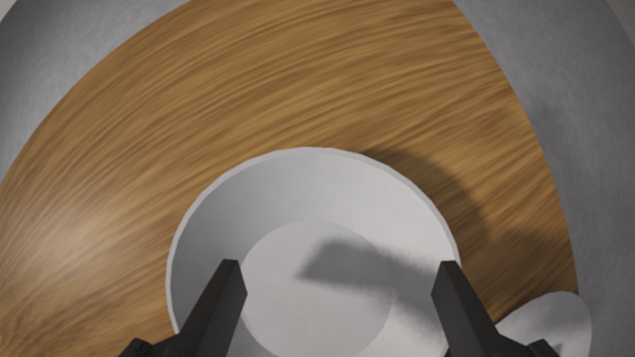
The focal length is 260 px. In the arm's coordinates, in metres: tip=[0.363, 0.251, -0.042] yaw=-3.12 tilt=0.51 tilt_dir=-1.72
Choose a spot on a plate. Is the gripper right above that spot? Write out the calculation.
Plate: pixel (318, 279)
Where the gripper would land: (334, 268)
Error right in the picture ≈ -0.008 m
Error up in the picture ≈ -0.006 m
Picture right, in the arm's axes = (cos(yaw), sin(yaw)) = (cos(-3.12), sin(-3.12)) = (-1.000, -0.022)
Picture up, in the arm's axes = (-sin(yaw), cos(yaw)) = (0.022, -1.000)
Move = error right × picture right + error up × picture up = -0.008 × (-1.000, -0.022) + (-0.006) × (0.022, -1.000) = (0.008, 0.006) m
New position = tip + move = (0.363, 0.251) + (0.008, 0.006) = (0.371, 0.257) m
Distance to move = √(0.008² + 0.006²) = 0.010 m
Lined up (within 0.02 m)? 0.010 < 0.02, so yes
